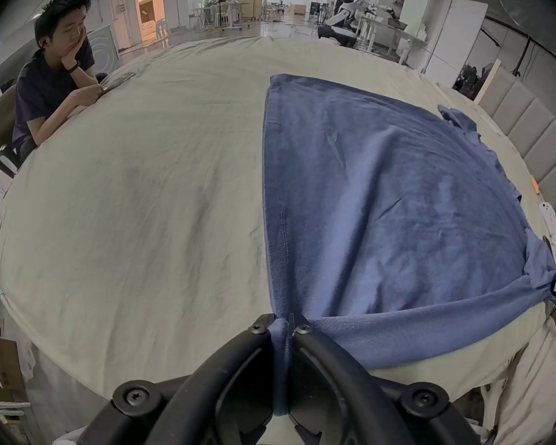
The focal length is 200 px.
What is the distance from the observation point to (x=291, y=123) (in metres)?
0.247

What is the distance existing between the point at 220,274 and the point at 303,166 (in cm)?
13.4

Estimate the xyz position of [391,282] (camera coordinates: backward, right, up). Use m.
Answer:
(-0.146, 0.096, -0.050)

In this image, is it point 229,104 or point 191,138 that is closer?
point 191,138

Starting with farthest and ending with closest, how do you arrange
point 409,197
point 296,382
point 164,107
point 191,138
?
point 164,107 > point 191,138 > point 409,197 > point 296,382

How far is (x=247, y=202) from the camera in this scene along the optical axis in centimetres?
18.6

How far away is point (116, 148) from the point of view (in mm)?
221

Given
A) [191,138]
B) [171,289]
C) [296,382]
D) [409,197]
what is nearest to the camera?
[296,382]

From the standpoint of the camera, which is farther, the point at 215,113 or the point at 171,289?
the point at 215,113

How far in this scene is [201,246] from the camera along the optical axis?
16.3 centimetres

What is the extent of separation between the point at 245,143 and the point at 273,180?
6.9 cm

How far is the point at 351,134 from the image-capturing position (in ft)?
0.808

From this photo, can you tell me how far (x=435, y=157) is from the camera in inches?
9.92

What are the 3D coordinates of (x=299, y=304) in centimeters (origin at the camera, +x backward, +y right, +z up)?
(-14.0, 1.6, -6.1)

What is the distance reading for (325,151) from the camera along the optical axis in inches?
8.68

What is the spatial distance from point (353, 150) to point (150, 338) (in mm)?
286

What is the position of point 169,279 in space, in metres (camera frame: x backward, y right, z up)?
(-0.147, -0.091, -0.047)

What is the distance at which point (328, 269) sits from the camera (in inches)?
6.00

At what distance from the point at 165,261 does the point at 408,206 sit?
24.7 centimetres

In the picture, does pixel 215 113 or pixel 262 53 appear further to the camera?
pixel 262 53

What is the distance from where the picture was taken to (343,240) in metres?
0.163

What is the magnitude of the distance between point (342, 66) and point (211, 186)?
1.745 feet
